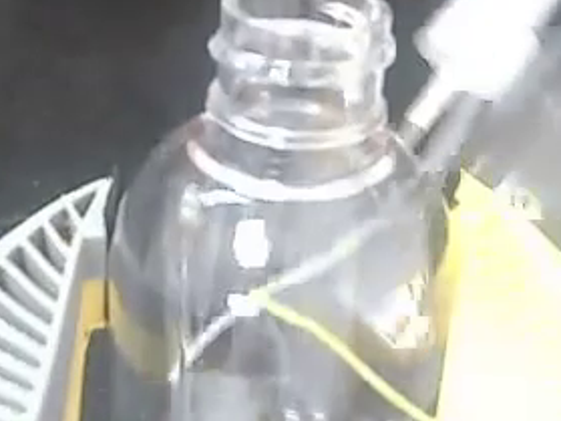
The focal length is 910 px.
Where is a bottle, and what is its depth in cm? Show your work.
Pixel: (278, 236)
Edge pixels: (109, 275), (429, 275)
Size in the image = 429 - 109 = 320 px
True size ~ 4.0 cm
Depth = focal length * true size / size in the image = 910 * 4.0 / 320 = 11.4 cm
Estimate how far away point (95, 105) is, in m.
0.244
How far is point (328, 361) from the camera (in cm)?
10.5
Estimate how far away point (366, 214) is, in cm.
10.9
